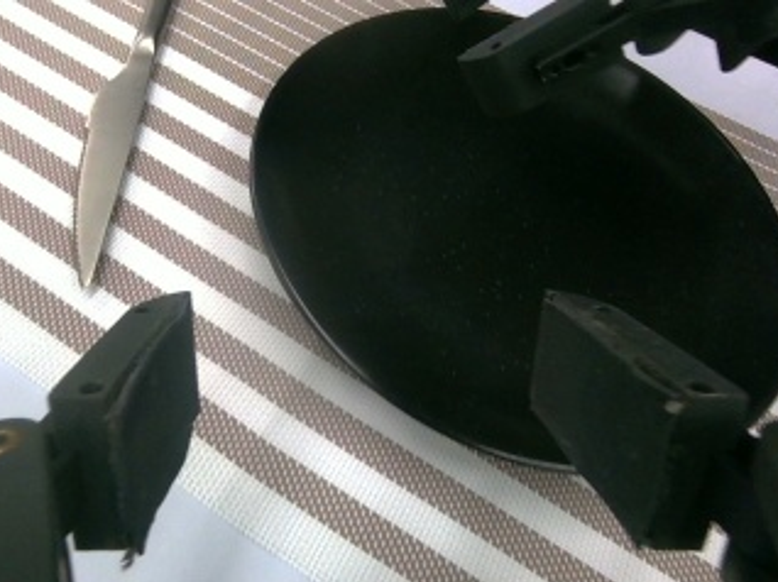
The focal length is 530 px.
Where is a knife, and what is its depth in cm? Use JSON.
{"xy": [113, 121], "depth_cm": 21.7}
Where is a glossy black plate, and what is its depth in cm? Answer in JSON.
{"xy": [441, 211], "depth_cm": 21.4}
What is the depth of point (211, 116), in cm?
23.0
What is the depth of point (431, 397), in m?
0.161
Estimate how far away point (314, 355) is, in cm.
18.4
